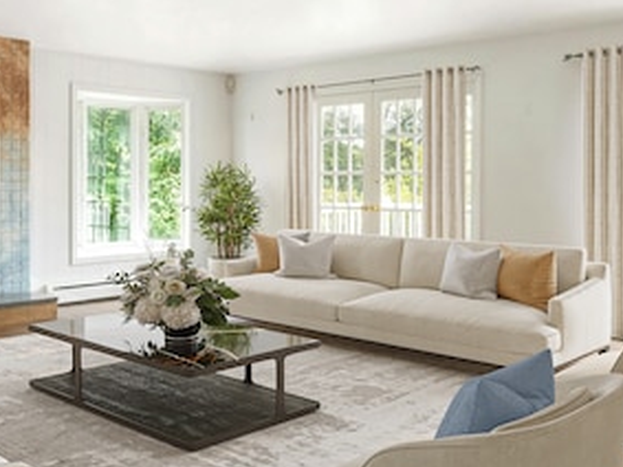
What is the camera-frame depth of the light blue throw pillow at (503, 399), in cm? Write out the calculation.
Edge pixels: (436, 430), (556, 383)
Real size parallel to the image plane ≈ 30.3 cm
Apparent size = √((556 - 436)² + (430 - 383)²) = 129 px
Focal length ≈ 800 px
Distance from the camera = focal length · real size / apparent size = 800 · 30.3 / 129 = 187.9 cm
